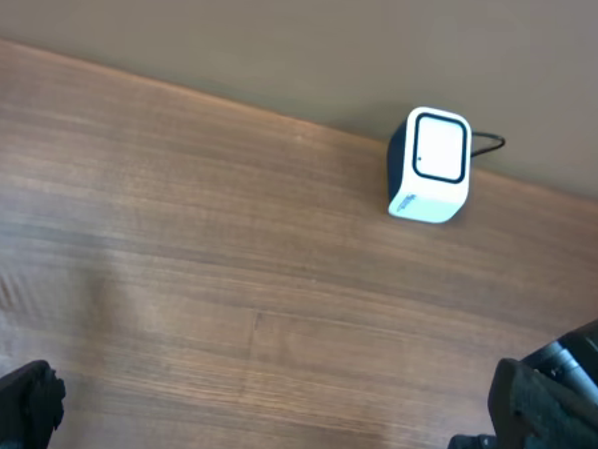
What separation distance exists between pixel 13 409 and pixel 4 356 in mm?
379

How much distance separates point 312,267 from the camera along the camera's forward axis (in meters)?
0.504

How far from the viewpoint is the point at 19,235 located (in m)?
0.427

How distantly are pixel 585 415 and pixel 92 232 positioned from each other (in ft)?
1.526

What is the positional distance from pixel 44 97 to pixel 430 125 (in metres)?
0.473

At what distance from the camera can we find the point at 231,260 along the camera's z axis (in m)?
0.480

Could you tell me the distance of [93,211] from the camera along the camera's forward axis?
0.461 meters

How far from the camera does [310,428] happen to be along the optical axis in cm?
42.3

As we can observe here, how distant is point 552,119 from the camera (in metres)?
0.582

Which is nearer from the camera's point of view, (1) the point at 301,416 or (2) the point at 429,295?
(1) the point at 301,416

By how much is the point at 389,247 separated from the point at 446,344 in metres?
0.131

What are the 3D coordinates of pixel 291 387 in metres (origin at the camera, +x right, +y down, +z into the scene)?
(-0.009, 0.165, 0.436)

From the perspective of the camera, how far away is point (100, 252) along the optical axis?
443mm

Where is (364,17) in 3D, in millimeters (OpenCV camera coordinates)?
(71, -227, 480)

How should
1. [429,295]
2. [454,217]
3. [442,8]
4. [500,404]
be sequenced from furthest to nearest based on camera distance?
[454,217]
[429,295]
[442,8]
[500,404]

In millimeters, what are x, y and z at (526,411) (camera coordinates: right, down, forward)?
(43, 35, 83)

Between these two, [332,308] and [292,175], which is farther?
[292,175]

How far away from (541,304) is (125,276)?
20.21 inches

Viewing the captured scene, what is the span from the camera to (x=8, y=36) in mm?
532

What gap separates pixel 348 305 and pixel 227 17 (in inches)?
14.04

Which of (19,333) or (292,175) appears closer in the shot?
(19,333)

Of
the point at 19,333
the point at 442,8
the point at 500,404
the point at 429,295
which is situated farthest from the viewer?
the point at 429,295

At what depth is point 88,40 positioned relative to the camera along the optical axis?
53.1 cm
